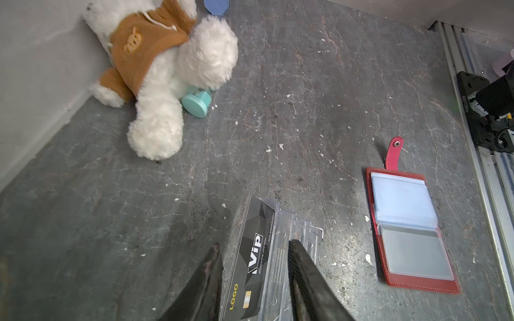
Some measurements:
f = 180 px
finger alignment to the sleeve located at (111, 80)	left: 8.9 inches, then up: 2.1 inches
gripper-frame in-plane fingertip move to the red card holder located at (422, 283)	right: 8.7 inches, then down: 6.5 inches
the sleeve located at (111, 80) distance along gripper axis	9.6 inches
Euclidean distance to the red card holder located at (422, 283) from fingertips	11.2 inches
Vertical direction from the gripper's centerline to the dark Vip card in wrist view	down
